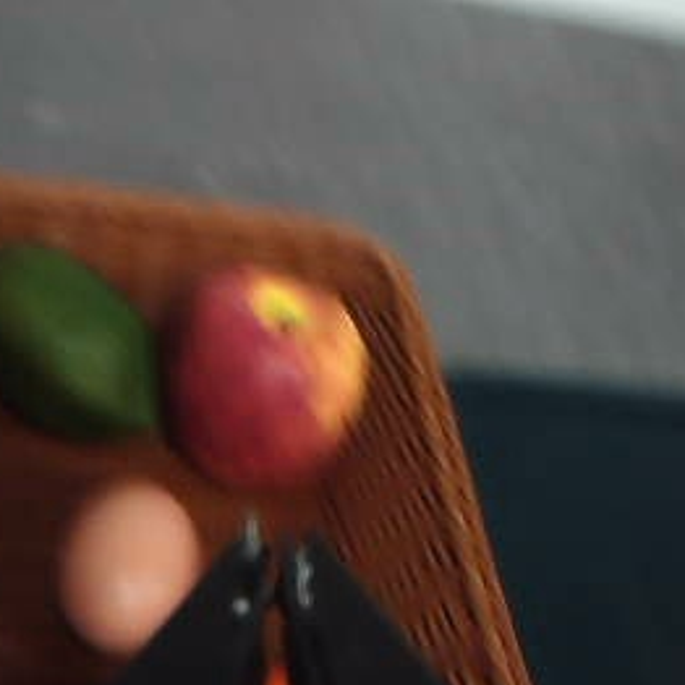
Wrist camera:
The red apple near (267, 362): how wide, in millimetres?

69 millimetres.

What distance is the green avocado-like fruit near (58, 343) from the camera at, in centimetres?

40.4 centimetres.

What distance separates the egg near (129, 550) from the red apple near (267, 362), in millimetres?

77 millimetres.

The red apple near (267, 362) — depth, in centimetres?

40.2 centimetres.

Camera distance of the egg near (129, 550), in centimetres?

37.1 centimetres.

